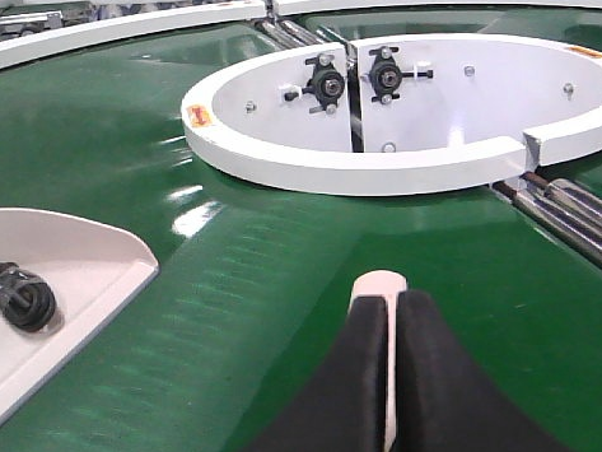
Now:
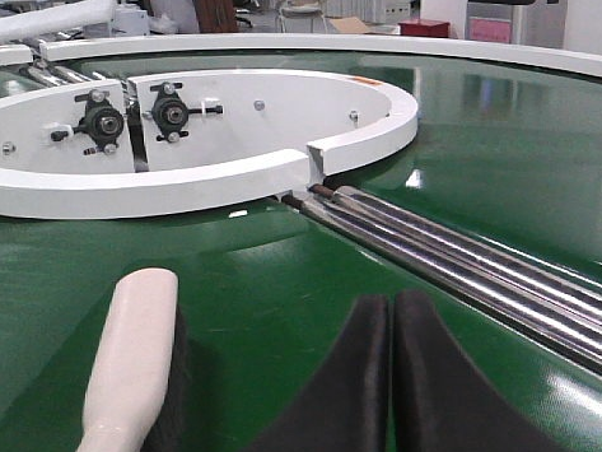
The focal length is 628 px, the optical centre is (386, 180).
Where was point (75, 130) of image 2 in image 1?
[304, 91]
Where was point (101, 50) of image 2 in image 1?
[324, 5]
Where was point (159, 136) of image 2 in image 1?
[374, 97]
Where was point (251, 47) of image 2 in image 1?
[462, 3]
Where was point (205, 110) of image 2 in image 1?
[417, 74]
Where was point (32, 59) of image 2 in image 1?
[266, 13]
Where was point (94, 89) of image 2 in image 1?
[321, 53]
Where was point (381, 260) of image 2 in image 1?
[598, 272]
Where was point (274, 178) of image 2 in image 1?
[488, 168]
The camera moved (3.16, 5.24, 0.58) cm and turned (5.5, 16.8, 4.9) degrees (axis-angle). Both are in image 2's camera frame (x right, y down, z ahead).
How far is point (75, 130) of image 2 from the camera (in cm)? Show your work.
Same point in image 1: (304, 91)
Lens distortion: small
Without the rotation = (304, 91) rotated by (-5.5, -16.8, -4.9) degrees = (99, 163)
Disparity in y = 163 - 130 = 33 px
Pixels from centre = 163 - 180 = -17 px
Depth = (focal length * move down - pixels from centre * move ahead) / disparity = (628 * 5.24 - (-17) * 0.58) / 33 = (3290.72 - (-9.86)) / 33 = 3300.58 / 33 = 100.0 cm
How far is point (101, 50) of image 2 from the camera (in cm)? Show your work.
Same point in image 1: (324, 5)
Lens distortion: small
Without the rotation = (324, 5) rotated by (-5.5, -16.8, -4.9) degrees = (117, 72)
Disparity in y = 72 - 50 = 22 px
Pixels from centre = 72 - 180 = -108 px
Depth = (focal length * move down - pixels from centre * move ahead) / disparity = (628 * 5.24 - (-108) * 0.58) / 22 = (3290.72 - (-62.64)) / 22 = 3353.36 / 22 = 152.4 cm
